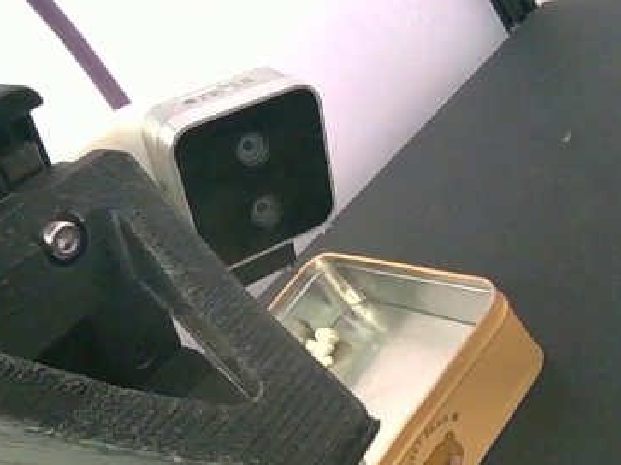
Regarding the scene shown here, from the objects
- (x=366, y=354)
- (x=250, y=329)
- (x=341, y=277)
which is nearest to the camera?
(x=250, y=329)

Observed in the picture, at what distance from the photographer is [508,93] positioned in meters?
0.62

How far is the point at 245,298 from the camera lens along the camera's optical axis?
0.345ft

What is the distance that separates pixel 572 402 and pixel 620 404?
2.4 cm

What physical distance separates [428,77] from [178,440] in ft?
2.36

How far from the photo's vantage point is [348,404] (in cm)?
9.0

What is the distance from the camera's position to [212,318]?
102 millimetres

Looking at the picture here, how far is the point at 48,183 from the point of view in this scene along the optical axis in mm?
124

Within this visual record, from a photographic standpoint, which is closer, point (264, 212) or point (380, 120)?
point (264, 212)

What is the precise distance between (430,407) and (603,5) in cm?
47.4

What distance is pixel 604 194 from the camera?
17.32 inches

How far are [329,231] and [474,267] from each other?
19.8 cm

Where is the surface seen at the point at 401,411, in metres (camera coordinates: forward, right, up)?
(0.400, 0.055, -0.108)

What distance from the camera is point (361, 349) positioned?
0.47 m

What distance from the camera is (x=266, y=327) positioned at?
0.10 m

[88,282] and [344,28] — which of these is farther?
[344,28]

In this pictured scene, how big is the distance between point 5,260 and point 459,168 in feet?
1.66

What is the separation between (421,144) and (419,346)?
272mm

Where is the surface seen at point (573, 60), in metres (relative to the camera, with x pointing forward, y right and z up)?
(0.593, 0.224, 0.145)

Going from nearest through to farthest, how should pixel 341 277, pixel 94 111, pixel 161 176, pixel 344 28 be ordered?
pixel 161 176, pixel 341 277, pixel 94 111, pixel 344 28

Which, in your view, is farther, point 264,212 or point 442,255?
point 442,255

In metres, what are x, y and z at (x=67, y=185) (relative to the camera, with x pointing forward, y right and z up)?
(0.122, -0.045, 0.009)

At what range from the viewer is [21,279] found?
107 mm
